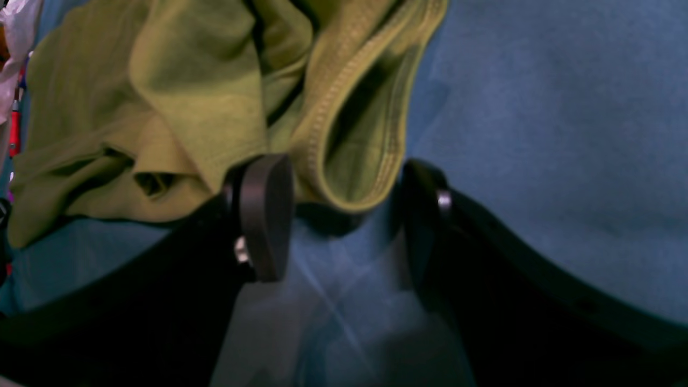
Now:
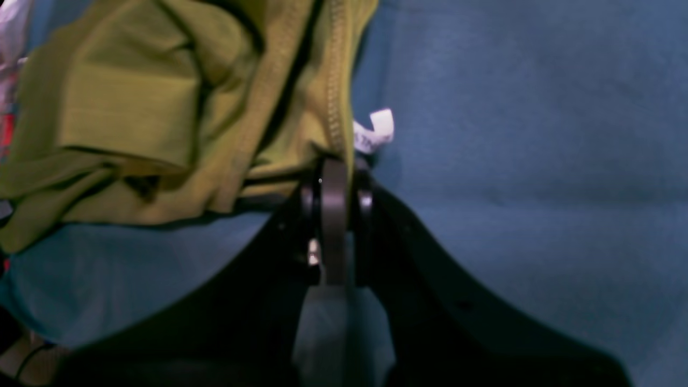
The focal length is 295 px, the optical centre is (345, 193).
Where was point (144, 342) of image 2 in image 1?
on the gripper
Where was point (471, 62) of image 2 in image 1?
[567, 46]
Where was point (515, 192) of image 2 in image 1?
[633, 214]
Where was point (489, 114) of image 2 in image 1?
[594, 112]
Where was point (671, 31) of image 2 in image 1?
out of view
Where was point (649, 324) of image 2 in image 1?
out of view
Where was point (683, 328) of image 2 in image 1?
out of view
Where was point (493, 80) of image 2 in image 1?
[598, 70]
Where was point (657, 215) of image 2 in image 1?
out of view
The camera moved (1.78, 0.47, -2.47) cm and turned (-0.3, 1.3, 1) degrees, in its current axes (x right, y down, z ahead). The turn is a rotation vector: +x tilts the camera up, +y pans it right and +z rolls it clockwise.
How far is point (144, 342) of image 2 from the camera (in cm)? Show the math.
Same point in image 1: it moves with the camera, so can't triangulate
Depth ~ 4.8 cm
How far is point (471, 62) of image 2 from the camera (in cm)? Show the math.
Same point in image 1: (567, 46)
Lens distortion: small
With the camera's turn undone = (567, 46) rotated by (0.3, -1.3, -1) degrees = (555, 43)
Shift in x = 555 - 471 = 84 px
Pixels from centre = 555 - 345 = 210 px
Depth = (focal length * move right - pixels from centre * move ahead) / shift = (295 * 1.78 - 210 * (-2.47)) / 84 = (525.1 - (-518.7)) / 84 = 1043.8 / 84 = 12.4 cm
